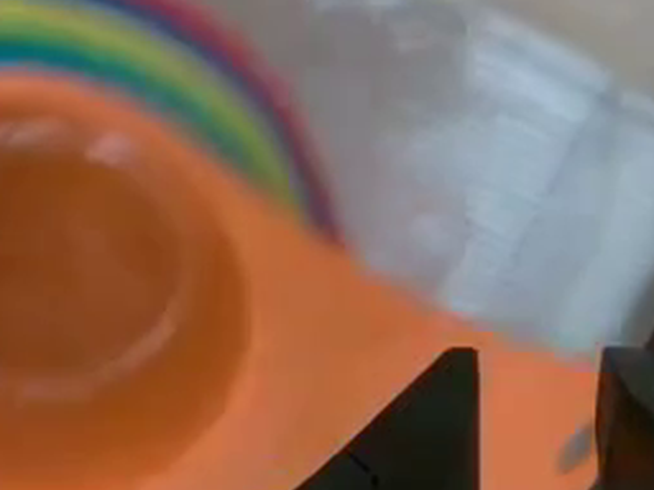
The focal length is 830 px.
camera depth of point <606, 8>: 182 mm
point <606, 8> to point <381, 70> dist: 54 mm
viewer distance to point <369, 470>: 71 mm
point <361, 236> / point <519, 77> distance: 52 mm
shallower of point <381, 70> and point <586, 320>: Point <381, 70>
